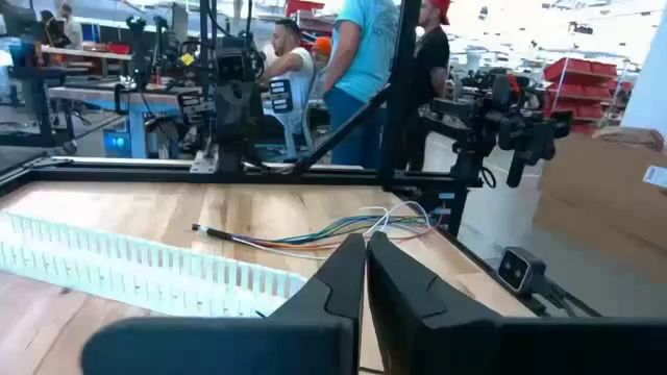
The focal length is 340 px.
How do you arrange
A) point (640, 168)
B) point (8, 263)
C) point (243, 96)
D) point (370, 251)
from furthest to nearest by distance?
point (640, 168), point (243, 96), point (8, 263), point (370, 251)

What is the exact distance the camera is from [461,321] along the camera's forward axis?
0.055 meters

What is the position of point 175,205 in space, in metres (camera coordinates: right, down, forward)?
(-0.265, 0.025, 0.554)

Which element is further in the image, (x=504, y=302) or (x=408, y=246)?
(x=408, y=246)

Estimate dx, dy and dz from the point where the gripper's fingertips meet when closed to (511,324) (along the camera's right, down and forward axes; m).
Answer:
(0.008, -0.005, -0.075)

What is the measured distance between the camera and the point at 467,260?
0.464 metres

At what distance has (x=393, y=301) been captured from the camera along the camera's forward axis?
0.075 metres

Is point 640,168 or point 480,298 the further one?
point 640,168

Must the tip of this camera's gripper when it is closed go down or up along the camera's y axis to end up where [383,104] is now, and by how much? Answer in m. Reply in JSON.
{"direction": "up", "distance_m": 0.198}

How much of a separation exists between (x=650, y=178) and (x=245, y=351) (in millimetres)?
1355

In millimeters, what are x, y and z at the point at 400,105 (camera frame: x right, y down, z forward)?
(128, -170, 672)

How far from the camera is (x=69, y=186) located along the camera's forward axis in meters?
0.589

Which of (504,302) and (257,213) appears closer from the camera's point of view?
(504,302)

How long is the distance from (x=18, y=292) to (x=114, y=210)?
201 mm

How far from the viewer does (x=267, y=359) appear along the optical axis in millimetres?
35

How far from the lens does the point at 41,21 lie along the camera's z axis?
238.5cm

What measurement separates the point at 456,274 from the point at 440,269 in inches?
0.85

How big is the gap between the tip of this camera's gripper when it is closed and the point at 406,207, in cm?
53.4

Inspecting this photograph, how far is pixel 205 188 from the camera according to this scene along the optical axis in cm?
64.2

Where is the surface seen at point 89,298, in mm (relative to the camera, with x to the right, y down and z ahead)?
(-246, 107, 332)

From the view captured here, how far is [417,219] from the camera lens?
22.95 inches

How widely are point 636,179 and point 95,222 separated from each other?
1.389 m

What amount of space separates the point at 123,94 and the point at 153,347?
178.5cm

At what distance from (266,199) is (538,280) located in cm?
43.6

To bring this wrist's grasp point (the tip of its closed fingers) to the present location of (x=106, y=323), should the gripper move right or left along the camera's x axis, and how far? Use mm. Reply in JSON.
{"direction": "left", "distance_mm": 218}

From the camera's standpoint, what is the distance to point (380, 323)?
3.43 inches

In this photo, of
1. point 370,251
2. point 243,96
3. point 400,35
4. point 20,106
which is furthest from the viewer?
point 20,106
